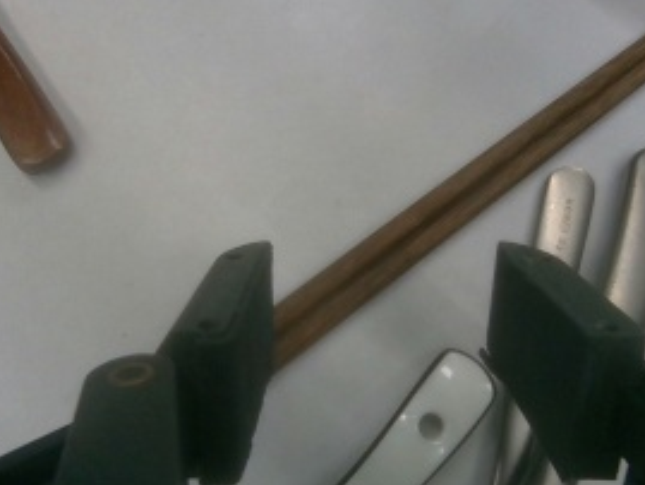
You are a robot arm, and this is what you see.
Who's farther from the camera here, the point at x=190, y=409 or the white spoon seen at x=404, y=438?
the white spoon seen at x=404, y=438
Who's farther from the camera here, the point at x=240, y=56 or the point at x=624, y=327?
the point at x=240, y=56
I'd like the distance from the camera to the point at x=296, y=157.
0.143 m
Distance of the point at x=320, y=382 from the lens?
0.136 m
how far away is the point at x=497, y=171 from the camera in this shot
0.138 m
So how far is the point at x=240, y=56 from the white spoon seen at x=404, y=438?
0.111 m
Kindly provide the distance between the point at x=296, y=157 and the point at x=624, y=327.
0.096 m
